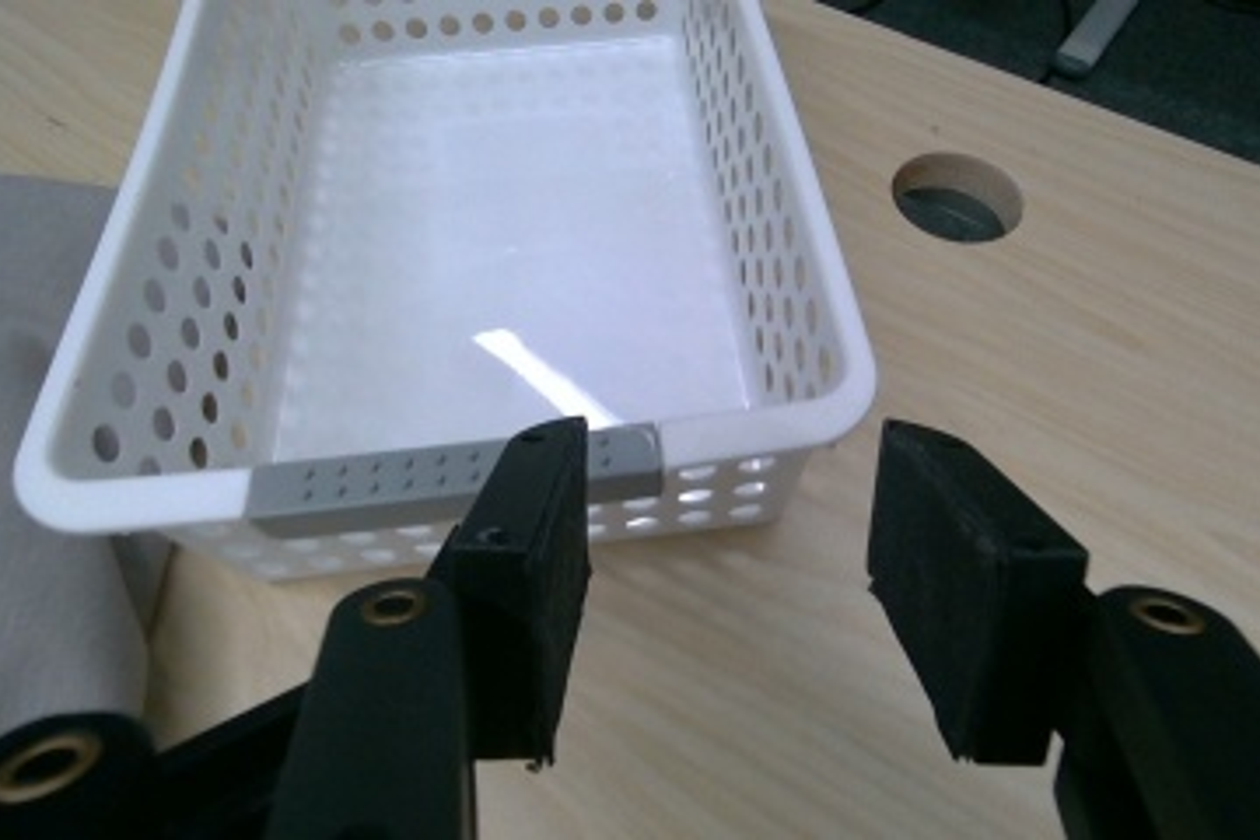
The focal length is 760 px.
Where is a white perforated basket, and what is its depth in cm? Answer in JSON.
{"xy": [792, 264], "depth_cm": 19.9}
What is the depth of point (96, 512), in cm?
14.6
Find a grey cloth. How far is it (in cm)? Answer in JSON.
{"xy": [5, 526], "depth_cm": 18.5}
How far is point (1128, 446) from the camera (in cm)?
23.4
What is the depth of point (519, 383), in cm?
24.8
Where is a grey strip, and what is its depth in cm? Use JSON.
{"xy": [390, 481], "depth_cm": 15.2}
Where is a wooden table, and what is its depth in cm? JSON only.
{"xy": [1142, 383], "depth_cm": 24.6}
